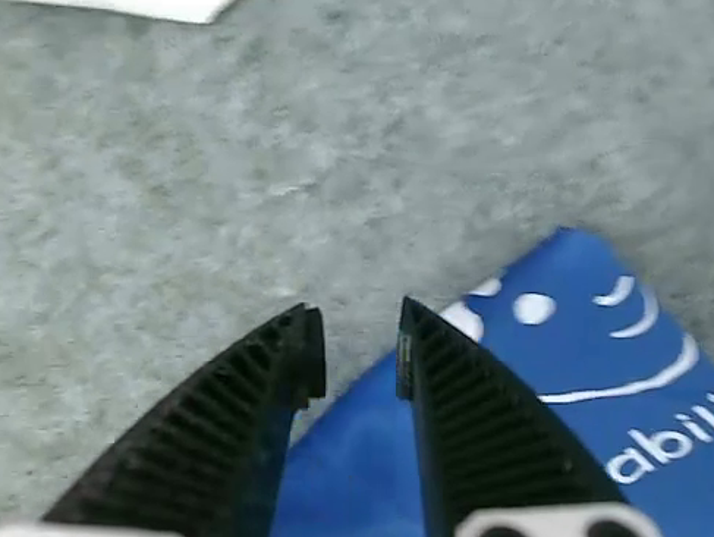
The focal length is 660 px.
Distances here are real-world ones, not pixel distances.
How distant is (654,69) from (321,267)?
0.11 metres

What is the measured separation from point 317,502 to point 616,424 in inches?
3.91

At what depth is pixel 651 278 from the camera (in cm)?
21.8

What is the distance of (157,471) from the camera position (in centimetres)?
8.9

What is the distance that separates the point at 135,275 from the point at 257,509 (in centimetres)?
12.1

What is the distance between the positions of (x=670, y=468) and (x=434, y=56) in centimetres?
16.0

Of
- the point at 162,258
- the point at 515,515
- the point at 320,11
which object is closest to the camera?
the point at 515,515

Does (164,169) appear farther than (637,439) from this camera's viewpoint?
No

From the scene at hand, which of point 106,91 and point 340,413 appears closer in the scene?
point 106,91

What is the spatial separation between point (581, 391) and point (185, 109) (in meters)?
0.14

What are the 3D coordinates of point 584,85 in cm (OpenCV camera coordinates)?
(6.4, -5.2, 18.6)

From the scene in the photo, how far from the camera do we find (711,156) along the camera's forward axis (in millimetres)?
199

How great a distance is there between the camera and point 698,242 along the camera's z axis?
0.21 metres

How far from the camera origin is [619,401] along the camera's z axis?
8.41 inches

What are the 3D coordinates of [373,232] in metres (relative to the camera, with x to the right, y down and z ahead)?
(0.005, -0.011, 0.202)

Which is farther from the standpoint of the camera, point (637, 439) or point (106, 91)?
point (637, 439)

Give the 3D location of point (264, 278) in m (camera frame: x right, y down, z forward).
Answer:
(-0.028, 0.003, 0.205)

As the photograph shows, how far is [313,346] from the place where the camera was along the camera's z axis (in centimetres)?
12.6

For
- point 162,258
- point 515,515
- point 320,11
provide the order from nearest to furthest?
point 515,515 → point 320,11 → point 162,258

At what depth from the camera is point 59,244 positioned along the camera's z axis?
19.4cm

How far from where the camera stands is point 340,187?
194mm

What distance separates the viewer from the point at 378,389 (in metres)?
0.21
